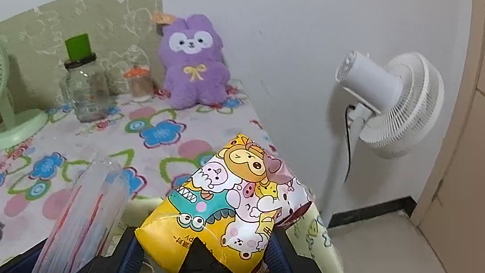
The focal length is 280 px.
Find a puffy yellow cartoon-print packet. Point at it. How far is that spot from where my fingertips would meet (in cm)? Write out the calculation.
Where the fingertips would meet: pixel (206, 239), depth ≈ 12.9 cm
Puffy yellow cartoon-print packet: pixel (207, 235), depth ≈ 10.4 cm
Ahead = object depth − fingertip depth = 10.4 − 12.9 = -2.5 cm
Right of the fingertips ≈ 0.0 cm
Down from the fingertips ≈ -0.9 cm
Straight-line distance = √(ahead² + right² + down²) = √((-2.5)² + 0.0² + (-0.9)²) = 2.7 cm
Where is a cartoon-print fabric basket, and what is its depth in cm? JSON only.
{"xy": [307, 233], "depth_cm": 18.1}
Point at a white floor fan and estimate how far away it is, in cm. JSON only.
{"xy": [399, 106], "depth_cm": 50.2}
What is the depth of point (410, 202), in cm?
106.2
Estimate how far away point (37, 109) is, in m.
0.623
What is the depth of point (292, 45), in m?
0.640
